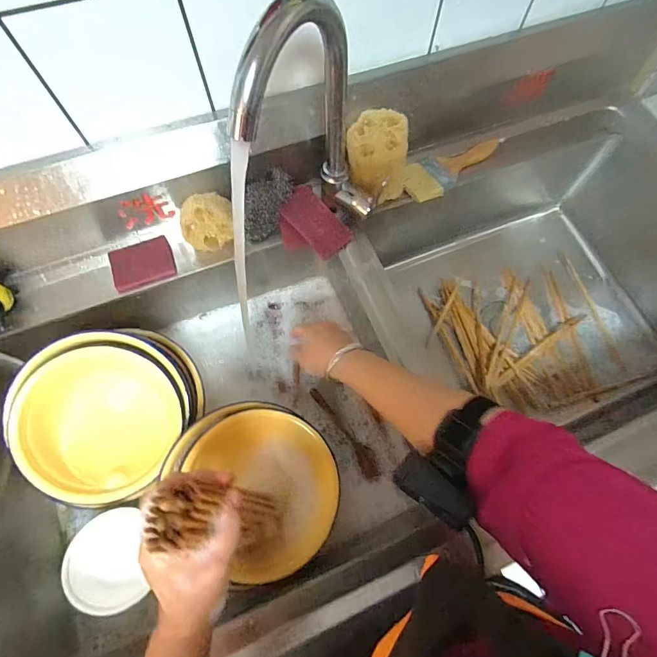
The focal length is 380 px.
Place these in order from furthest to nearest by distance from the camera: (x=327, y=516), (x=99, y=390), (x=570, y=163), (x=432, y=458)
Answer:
(x=570, y=163) > (x=99, y=390) > (x=327, y=516) > (x=432, y=458)

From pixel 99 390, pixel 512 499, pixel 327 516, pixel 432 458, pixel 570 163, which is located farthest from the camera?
pixel 570 163

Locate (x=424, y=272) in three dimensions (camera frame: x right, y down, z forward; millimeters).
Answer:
(193, -111, 750)

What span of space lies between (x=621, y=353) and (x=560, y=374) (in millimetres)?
138

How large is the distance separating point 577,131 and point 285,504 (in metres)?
0.815

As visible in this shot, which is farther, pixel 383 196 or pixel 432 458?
pixel 383 196

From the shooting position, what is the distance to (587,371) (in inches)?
26.68

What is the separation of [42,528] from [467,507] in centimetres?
56.5

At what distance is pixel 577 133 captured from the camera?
0.697 meters

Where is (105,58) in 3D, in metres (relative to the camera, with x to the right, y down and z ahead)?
(-0.233, -0.283, 0.404)

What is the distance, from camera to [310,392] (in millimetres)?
629

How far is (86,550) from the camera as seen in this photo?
1.555 ft

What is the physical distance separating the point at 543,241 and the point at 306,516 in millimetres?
714

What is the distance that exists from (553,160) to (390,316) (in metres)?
0.526

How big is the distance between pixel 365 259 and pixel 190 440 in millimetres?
332

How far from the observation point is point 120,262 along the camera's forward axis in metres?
0.533

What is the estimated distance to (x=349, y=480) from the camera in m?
0.567

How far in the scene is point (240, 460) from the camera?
0.527m

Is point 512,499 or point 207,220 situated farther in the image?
point 207,220

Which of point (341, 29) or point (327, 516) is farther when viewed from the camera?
point (327, 516)

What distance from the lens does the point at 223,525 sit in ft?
0.987

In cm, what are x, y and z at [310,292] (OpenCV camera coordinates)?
(-3.2, -6.5, 68.8)

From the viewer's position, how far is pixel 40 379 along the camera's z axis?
0.497 metres
